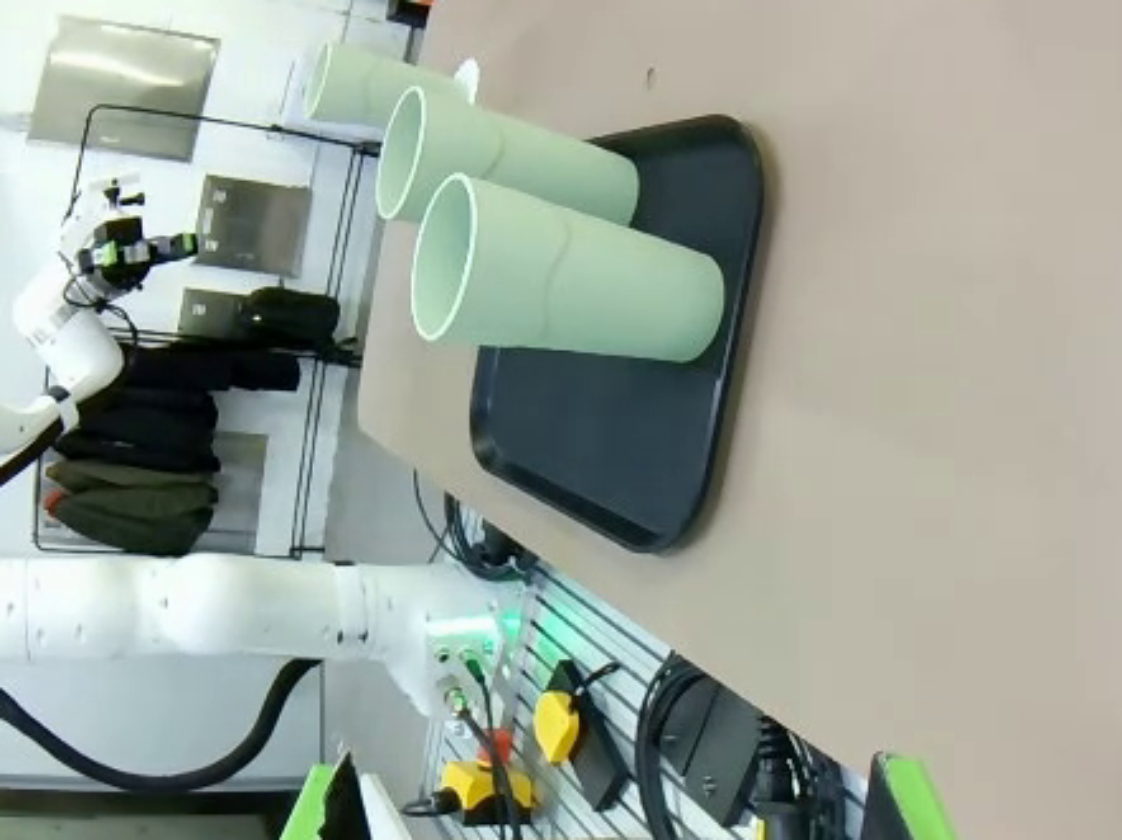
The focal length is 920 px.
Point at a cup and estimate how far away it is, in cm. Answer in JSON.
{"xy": [514, 267], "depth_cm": 43.0}
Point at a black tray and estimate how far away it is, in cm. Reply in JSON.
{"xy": [607, 440], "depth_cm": 61.0}
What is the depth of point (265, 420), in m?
4.18
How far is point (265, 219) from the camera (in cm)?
396.6
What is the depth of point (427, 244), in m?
0.48
